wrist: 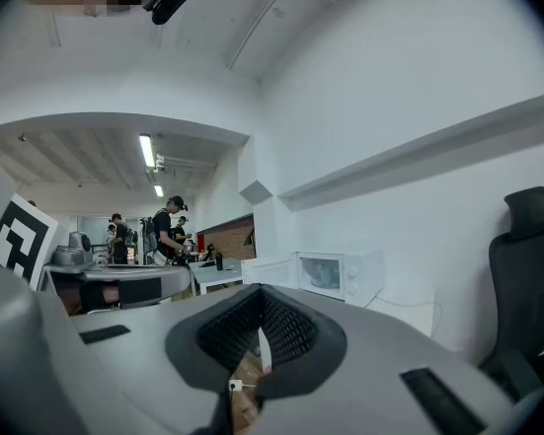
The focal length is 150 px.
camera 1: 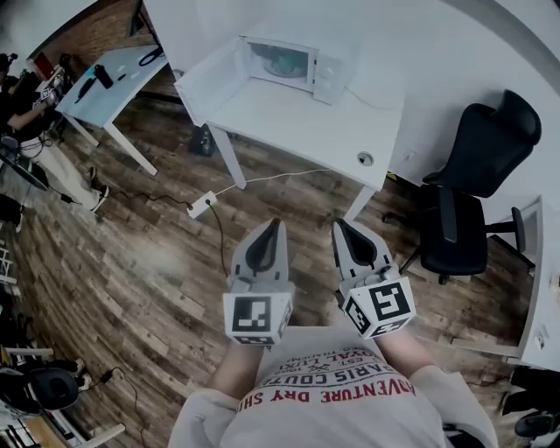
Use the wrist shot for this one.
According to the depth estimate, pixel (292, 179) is 4 feet from the camera.
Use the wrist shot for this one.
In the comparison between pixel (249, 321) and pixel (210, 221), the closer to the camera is pixel (249, 321).
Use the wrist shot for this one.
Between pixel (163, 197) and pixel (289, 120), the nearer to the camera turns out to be pixel (289, 120).
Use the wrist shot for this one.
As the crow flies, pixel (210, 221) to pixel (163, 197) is 10 feet.
